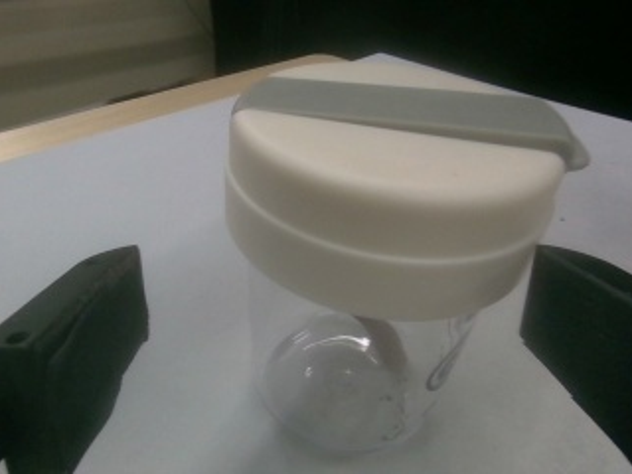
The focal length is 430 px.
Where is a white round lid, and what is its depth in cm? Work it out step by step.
Pixel: (395, 168)
Opposite edges: (230, 151), (542, 229)
Apparent span = √((542 − 230)² + (229 − 151)²) = 322 px
Physical span ≈ 6.7 cm
Distance from the camera = focal length × physical span / apparent span = 430 × 6.7 / 322 = 8.9 cm
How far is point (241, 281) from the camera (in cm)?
22.0
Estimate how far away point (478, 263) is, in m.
0.09
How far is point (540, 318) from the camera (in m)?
0.08
